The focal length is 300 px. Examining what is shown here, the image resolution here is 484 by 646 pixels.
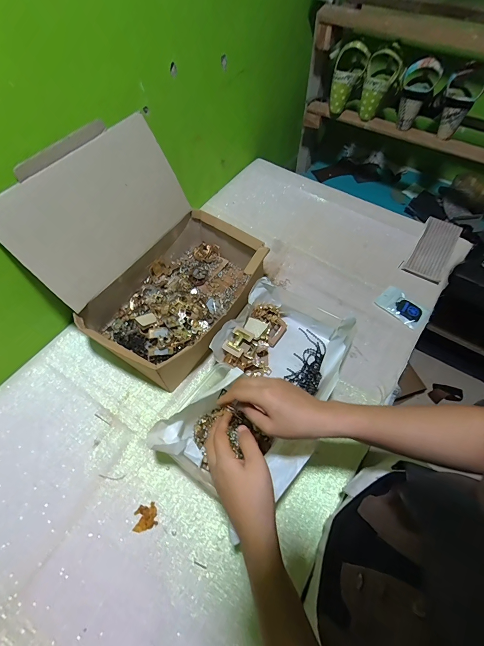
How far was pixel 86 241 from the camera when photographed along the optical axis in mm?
511

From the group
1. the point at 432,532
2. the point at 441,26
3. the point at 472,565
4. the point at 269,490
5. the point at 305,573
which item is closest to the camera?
the point at 472,565

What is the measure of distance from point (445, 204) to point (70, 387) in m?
1.110

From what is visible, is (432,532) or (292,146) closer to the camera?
(432,532)

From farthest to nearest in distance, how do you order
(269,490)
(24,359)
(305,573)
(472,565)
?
(24,359) > (305,573) > (269,490) > (472,565)

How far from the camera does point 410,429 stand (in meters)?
0.342

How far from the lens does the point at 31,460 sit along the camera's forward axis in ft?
1.636

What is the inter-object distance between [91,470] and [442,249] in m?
0.818

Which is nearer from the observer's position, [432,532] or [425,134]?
[432,532]

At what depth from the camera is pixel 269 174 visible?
84.7 cm

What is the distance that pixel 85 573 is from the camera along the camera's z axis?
0.425 m

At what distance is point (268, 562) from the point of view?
283 millimetres

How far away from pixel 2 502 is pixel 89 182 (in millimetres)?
517

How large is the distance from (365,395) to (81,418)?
0.503 metres

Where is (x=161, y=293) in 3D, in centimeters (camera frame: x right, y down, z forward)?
(-16.1, -5.9, 61.1)

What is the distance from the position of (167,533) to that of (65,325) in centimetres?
42.4

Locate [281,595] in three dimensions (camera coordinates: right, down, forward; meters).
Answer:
(0.035, 0.244, 0.272)

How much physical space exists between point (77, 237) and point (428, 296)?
69.6 cm

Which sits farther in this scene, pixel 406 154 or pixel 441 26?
pixel 406 154

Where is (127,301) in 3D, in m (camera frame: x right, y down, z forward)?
(-0.238, -0.044, 0.631)

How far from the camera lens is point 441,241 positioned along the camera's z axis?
0.682 metres

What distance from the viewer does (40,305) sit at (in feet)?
1.819

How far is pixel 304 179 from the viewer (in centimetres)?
83.3
